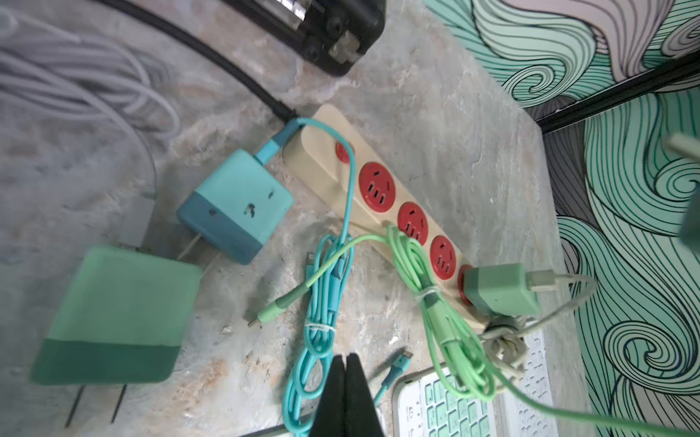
How far does the surface at column 628, row 313 lie from the point of view of this shot?
49.2 cm

Does the photo show a teal plug? Yes or no?
Yes

Locate a green plug and estimate the distance from the camera (centimetres).
column 261, row 315, 14.4 cm

Give a pixel on the beige power strip, and its distance along the optical axis in centimetres.
column 321, row 158, 16.7 cm

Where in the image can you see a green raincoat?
Not found

At which pixel can you see a green charger, and how far away, in centimetres?
column 114, row 313, 9.5 cm

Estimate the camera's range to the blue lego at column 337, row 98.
Not in frame

